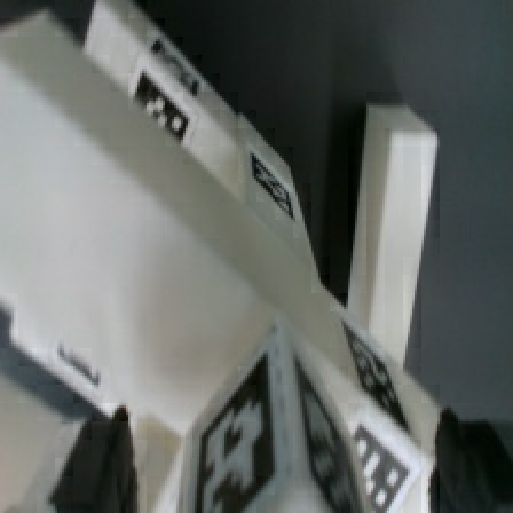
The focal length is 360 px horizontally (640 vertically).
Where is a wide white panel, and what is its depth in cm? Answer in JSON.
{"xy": [138, 253], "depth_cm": 8.0}
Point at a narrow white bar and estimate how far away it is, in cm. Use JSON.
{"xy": [395, 218], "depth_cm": 16.1}
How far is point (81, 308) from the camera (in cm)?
8.2
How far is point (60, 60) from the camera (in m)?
0.08
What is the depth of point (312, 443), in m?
0.07
